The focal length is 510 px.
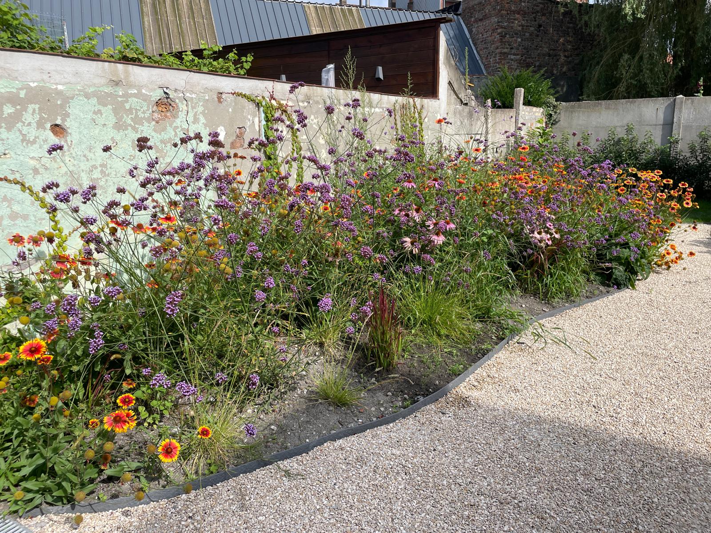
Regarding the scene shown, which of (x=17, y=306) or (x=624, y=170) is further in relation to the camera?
(x=624, y=170)

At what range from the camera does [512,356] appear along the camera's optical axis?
3.59 m

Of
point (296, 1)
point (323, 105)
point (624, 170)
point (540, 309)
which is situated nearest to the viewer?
point (540, 309)

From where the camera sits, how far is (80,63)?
3477mm

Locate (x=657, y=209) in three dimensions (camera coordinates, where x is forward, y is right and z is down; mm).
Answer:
(5785, 3430, -649)

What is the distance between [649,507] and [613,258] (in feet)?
11.4

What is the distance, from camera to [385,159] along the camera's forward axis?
4129mm

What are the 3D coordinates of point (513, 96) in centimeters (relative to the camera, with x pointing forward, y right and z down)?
(1130, 352, -378)

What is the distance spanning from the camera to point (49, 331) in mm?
2111

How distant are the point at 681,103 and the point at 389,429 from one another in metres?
10.4

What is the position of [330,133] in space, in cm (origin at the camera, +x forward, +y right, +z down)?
(550, -27, -143)

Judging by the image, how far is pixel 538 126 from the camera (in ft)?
32.1

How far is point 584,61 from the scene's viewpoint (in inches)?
645

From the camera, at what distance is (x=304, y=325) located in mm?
3346

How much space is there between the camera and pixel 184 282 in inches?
104

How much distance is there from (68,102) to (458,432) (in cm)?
327

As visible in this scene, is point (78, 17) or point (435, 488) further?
point (78, 17)

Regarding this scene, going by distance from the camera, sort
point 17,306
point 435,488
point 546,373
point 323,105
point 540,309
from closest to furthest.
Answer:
point 435,488 < point 17,306 < point 546,373 < point 540,309 < point 323,105

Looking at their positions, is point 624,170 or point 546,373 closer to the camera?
point 546,373

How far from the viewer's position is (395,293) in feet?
11.6

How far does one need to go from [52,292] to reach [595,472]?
8.94 feet

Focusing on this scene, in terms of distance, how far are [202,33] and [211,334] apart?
13580 mm

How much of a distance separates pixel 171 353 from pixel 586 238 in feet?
12.6
